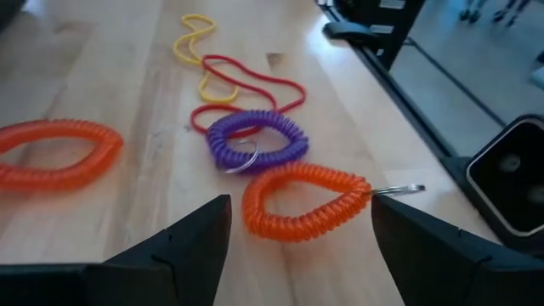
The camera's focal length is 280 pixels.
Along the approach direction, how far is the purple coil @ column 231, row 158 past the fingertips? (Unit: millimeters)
Around 38 millimeters.
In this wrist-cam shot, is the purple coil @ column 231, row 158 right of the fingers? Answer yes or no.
No.
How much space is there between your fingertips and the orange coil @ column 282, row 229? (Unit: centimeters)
Around 1.2 centimeters.
